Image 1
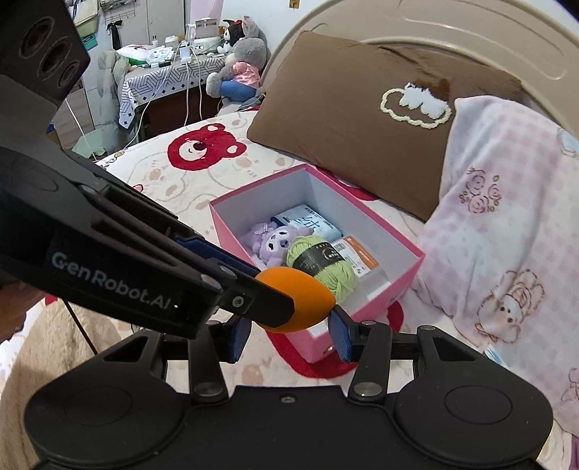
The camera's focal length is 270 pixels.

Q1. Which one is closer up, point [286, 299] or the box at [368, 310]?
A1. point [286, 299]

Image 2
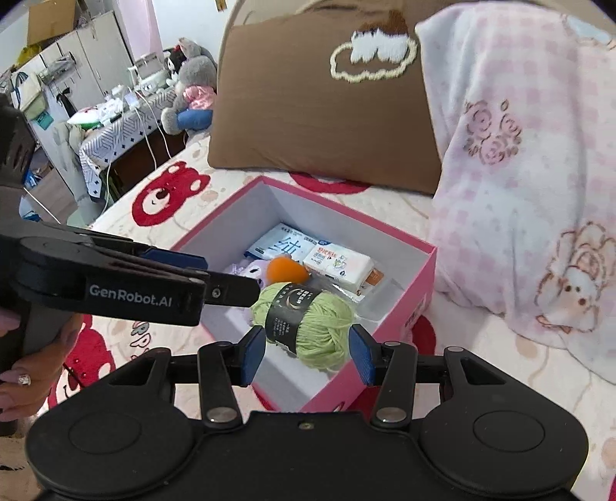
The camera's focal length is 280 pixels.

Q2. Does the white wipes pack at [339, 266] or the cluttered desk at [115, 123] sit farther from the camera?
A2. cluttered desk

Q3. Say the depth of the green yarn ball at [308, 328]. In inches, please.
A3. 11.2

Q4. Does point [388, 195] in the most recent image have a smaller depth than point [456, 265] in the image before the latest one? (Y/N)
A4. N

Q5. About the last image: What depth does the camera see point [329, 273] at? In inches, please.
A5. 13.2

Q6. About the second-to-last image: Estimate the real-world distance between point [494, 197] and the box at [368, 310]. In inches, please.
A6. 10.4

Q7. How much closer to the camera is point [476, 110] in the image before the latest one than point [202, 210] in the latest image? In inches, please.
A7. 10.5

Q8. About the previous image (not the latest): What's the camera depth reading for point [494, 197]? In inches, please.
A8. 12.4

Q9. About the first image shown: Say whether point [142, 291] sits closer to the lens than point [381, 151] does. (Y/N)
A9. Y

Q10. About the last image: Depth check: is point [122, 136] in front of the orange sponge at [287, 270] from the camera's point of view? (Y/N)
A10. N

